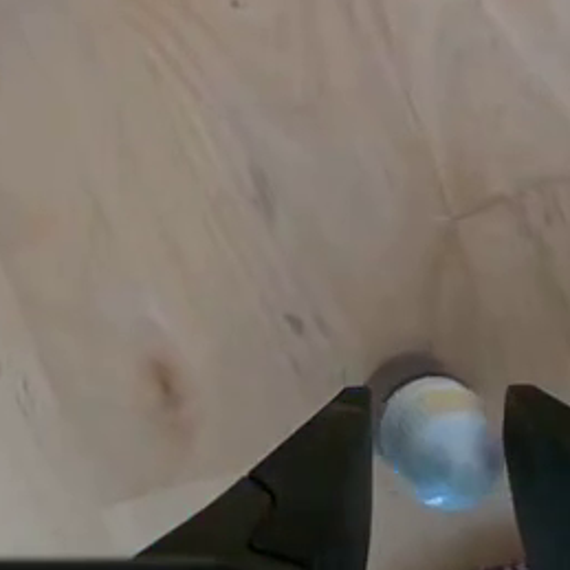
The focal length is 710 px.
Prompt: Depth reading at the tiny white-capped bottle at 439,450, in mm? Just the number.
Response: 119

Prompt: the tiny white-capped bottle at 439,450, width
Use mm. Just the number.
Response: 20

